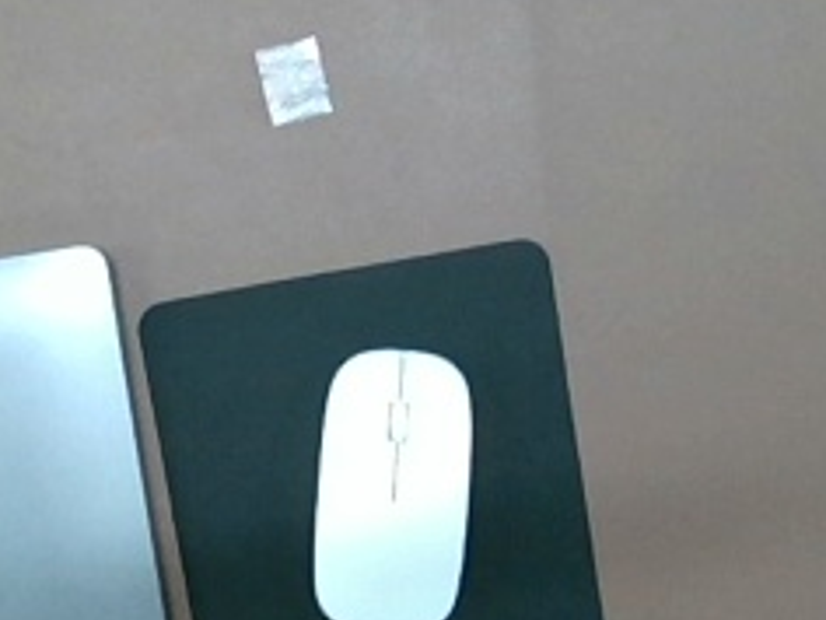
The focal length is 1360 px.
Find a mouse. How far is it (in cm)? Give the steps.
Location: (386, 488)
Edge pixels: (316, 488), (470, 498)
Size in the image = sqrt((470 - 316)^2 + (498 - 488)^2) = 154 px
True size ≈ 6.1 cm
Depth = focal length * true size / size in the image = 1360 * 6.1 / 154 = 53.9 cm
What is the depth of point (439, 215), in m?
0.526
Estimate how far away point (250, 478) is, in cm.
54.2
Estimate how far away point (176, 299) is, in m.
0.535
